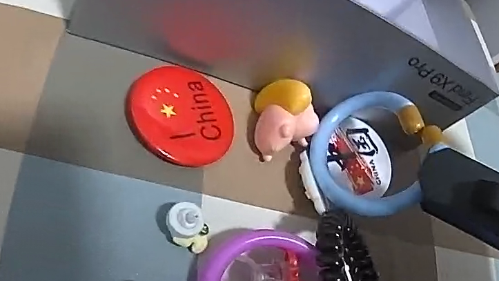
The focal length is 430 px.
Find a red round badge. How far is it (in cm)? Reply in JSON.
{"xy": [179, 115], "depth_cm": 15.2}
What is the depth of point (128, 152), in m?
0.144
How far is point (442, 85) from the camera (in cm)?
16.4
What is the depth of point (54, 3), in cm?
15.2
